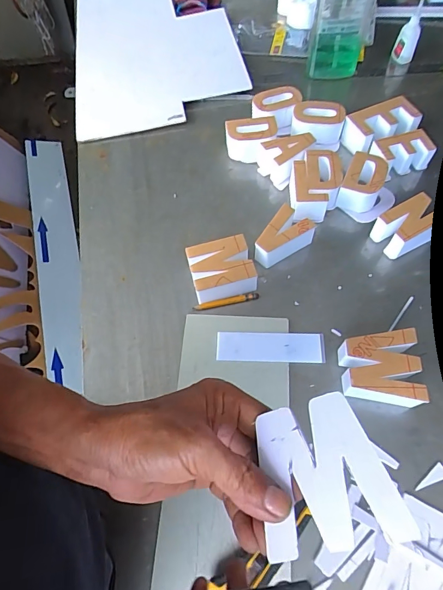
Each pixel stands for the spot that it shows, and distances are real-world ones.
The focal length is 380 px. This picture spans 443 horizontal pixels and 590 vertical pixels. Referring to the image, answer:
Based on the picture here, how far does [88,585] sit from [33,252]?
141.2 centimetres

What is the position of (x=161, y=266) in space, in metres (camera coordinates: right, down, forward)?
(-0.089, -0.043, 0.570)

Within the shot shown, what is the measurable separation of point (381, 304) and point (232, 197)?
28.5 centimetres

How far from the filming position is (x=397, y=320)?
503mm

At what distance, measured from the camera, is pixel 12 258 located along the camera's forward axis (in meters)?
1.41

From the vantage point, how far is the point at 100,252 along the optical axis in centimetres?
58.0

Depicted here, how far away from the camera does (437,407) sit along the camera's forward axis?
1.485ft

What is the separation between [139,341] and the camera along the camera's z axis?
510mm

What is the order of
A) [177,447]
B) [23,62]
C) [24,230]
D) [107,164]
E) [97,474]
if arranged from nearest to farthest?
[177,447]
[97,474]
[107,164]
[24,230]
[23,62]

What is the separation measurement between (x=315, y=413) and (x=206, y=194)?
0.46 m

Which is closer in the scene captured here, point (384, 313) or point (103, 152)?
point (384, 313)

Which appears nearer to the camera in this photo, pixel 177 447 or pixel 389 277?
pixel 177 447

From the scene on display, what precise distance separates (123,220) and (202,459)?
478mm

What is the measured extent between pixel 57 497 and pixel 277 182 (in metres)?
0.53

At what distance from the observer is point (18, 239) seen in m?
1.46

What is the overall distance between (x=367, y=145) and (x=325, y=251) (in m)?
0.20

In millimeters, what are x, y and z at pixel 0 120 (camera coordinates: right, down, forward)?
(-975, -770, 1692)

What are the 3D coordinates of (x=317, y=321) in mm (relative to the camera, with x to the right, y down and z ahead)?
(127, 36, 507)

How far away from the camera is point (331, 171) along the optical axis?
23.28 inches

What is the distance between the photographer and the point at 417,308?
1.691 feet

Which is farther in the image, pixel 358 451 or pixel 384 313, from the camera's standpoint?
pixel 384 313

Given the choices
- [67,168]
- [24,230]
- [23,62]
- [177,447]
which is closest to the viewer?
[177,447]

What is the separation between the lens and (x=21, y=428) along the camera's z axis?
24.9 centimetres
